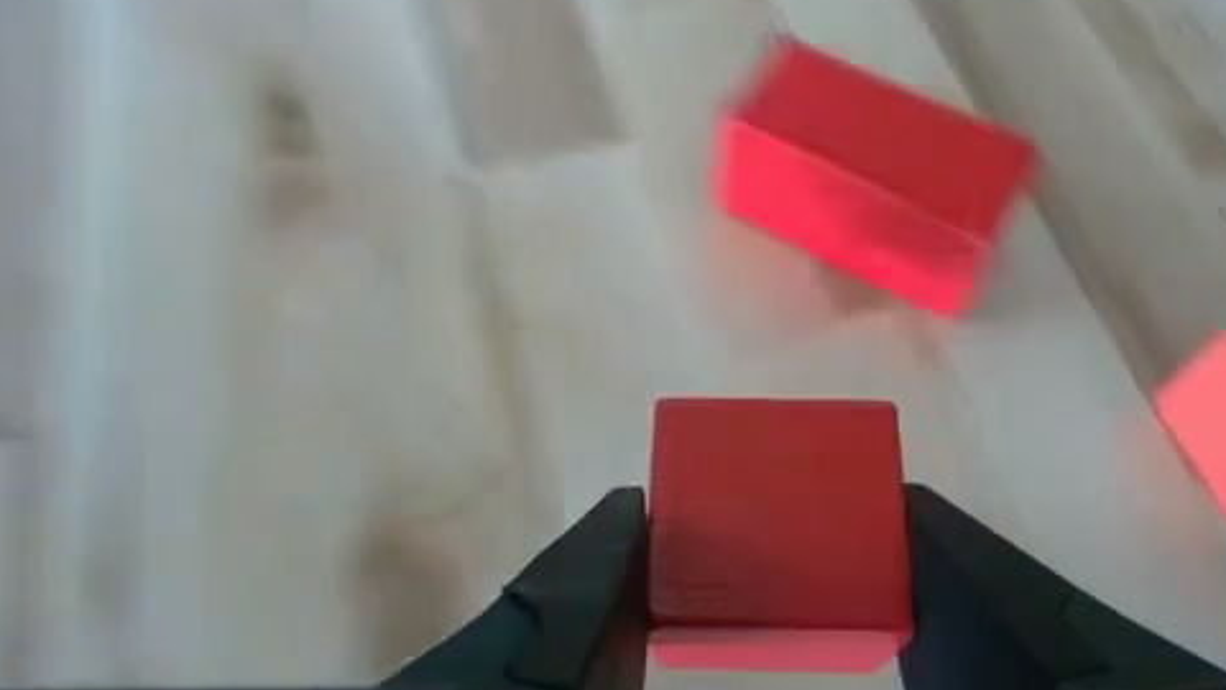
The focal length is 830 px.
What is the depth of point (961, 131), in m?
0.17
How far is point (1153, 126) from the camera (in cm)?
20.9
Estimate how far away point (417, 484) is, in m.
0.17
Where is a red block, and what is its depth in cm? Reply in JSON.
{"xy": [867, 172], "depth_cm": 16.4}
